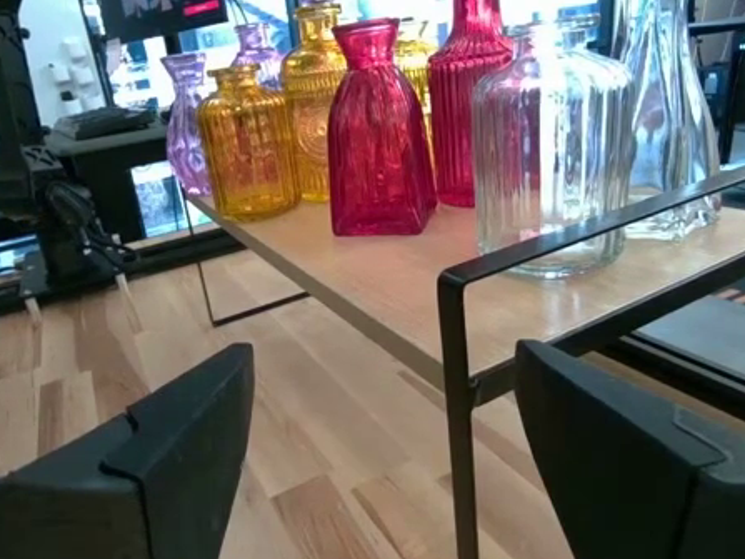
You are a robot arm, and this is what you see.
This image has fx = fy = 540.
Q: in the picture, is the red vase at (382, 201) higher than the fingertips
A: Yes.
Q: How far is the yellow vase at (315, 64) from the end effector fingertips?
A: The yellow vase at (315, 64) sits 291 mm from the gripper's fingertips.
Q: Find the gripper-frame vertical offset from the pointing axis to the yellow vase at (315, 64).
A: The up/down offset of the yellow vase at (315, 64) from the tool axis, in the tool frame, is 59 mm up.
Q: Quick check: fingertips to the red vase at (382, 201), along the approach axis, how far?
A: Measured along the approach axis, the fingertips are short of the red vase at (382, 201) by 194 mm.
